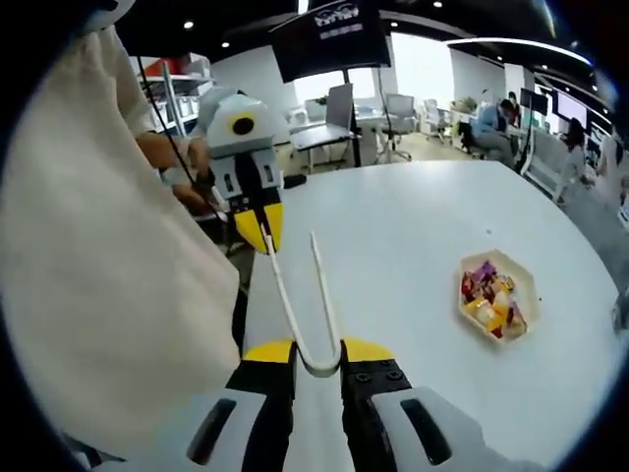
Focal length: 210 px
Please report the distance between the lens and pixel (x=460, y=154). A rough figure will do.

Roughly 9 feet.

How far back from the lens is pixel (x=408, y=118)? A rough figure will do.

Roughly 7 feet.

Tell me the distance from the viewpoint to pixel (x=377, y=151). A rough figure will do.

Roughly 8 feet.

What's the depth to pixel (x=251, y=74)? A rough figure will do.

Roughly 10 feet.

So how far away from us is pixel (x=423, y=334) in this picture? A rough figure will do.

Roughly 1 foot.

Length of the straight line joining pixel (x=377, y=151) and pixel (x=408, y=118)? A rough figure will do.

Roughly 2 feet.

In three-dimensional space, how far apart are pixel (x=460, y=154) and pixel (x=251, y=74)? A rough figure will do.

Roughly 14 feet.

